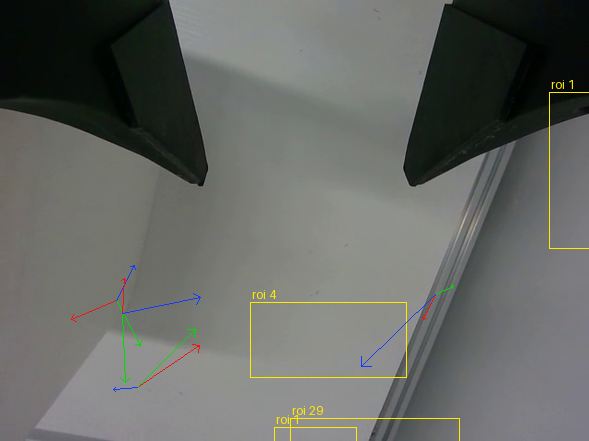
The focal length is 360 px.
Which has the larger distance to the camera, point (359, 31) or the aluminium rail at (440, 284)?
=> the aluminium rail at (440, 284)
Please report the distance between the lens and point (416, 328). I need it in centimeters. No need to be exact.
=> ~45 cm
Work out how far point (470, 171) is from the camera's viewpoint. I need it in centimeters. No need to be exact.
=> ~41 cm
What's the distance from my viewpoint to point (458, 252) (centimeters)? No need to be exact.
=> ~45 cm
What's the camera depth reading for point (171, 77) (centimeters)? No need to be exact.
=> ~11 cm
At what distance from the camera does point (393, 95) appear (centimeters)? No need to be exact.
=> ~39 cm
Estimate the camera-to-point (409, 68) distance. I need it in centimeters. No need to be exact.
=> ~38 cm
